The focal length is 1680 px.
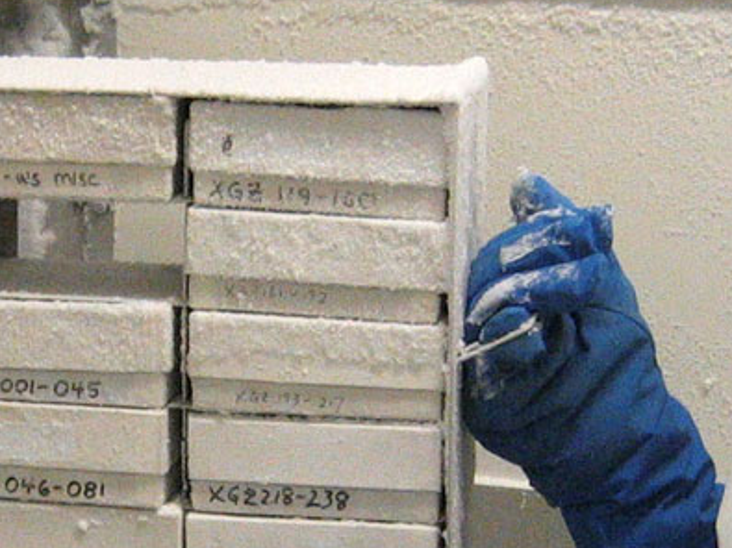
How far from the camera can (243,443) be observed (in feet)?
3.91

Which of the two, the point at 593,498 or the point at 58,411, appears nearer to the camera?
the point at 58,411

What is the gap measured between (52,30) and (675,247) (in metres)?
0.66

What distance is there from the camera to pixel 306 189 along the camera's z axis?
1.14 m

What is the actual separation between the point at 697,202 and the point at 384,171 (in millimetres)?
592

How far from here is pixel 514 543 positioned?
174 cm

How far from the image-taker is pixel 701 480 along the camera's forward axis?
147 centimetres

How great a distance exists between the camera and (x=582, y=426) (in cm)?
134

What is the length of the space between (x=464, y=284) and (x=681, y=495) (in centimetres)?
35

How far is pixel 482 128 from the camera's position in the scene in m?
1.36

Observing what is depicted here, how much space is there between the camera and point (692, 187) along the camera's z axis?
1.63 m

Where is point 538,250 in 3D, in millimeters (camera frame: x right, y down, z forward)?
(127, -17, 1235)

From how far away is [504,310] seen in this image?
1.21 m

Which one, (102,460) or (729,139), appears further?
(729,139)

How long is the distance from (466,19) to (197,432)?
609 millimetres

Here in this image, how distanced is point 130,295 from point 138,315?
35mm

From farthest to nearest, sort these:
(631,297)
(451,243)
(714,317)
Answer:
1. (714,317)
2. (631,297)
3. (451,243)

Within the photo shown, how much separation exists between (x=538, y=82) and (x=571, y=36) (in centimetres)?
6

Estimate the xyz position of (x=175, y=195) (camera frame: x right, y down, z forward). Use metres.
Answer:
(-0.13, -0.05, 1.16)

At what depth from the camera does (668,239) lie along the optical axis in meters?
1.64

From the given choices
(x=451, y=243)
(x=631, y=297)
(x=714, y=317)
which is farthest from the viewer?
(x=714, y=317)

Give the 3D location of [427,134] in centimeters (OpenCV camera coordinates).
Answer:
(4, -9, 112)

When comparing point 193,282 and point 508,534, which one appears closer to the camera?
point 193,282
